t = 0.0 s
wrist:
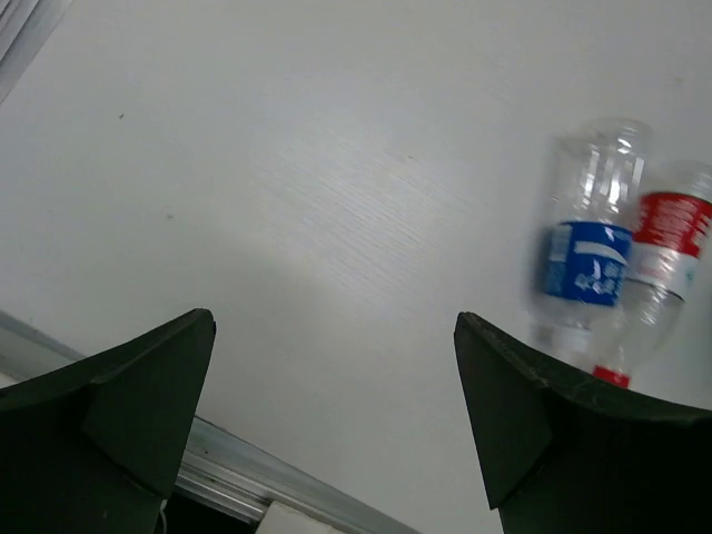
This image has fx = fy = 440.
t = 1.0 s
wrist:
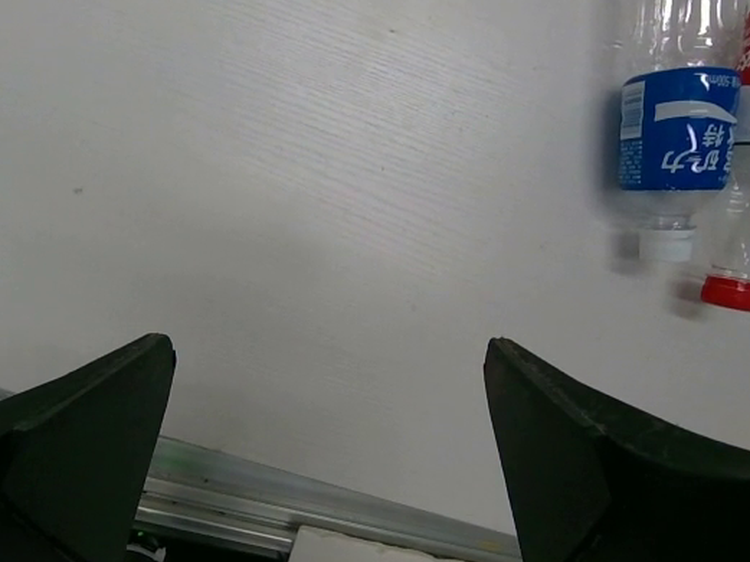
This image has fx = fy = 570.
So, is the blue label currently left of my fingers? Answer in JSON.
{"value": false}
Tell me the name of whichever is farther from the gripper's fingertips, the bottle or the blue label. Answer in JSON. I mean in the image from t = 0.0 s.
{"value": "bottle"}
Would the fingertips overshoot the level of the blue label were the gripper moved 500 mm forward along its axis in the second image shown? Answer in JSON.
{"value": true}
